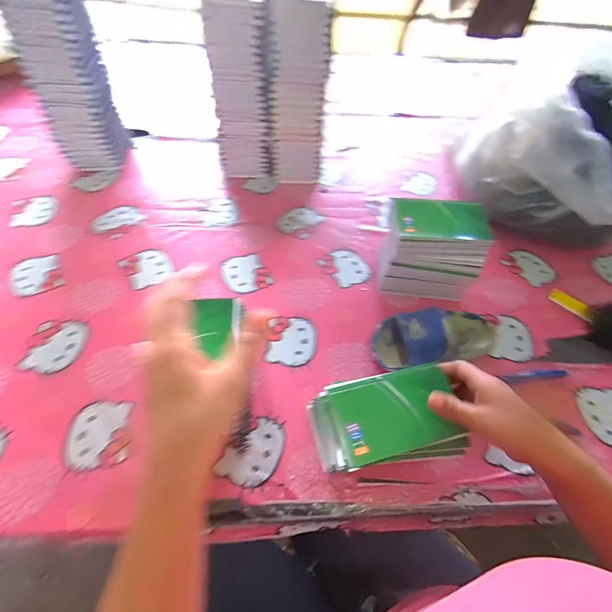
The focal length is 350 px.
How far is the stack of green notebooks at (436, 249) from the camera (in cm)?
52.8
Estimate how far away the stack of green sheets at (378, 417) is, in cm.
36.9
